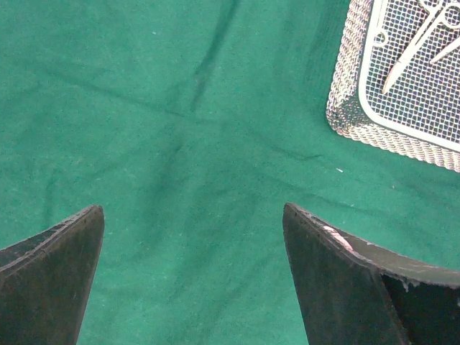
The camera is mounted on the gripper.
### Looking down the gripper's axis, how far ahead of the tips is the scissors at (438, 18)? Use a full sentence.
The approach depth from the fingertips to the scissors at (438, 18) is about 24.6 cm.

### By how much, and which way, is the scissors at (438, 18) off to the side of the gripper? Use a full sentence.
Seen from the wrist camera, the scissors at (438, 18) is offset from the fingertips by 25.6 cm to the right.

